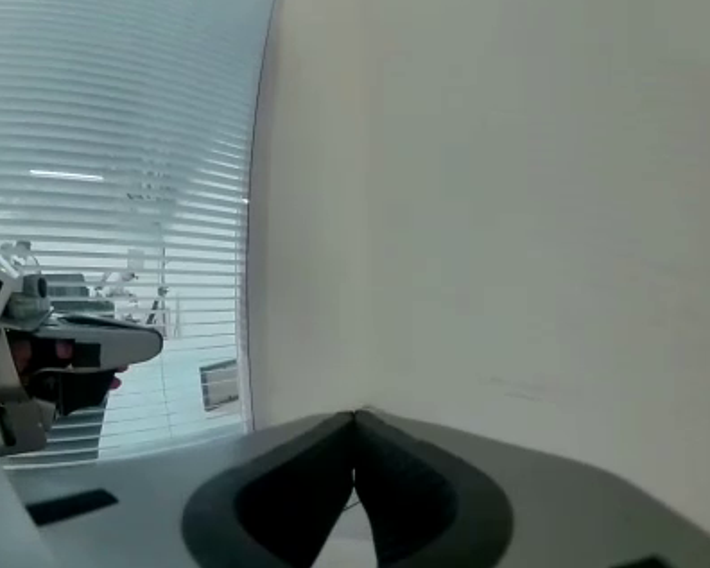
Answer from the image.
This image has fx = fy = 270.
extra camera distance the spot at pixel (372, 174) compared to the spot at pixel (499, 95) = 24.2cm
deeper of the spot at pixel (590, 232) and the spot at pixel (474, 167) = the spot at pixel (474, 167)
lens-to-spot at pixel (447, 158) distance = 47.9cm
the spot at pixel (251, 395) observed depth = 46.9cm
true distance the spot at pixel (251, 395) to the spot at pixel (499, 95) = 70.8cm
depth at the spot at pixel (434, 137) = 49.7cm
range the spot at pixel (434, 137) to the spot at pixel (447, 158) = 6.1cm
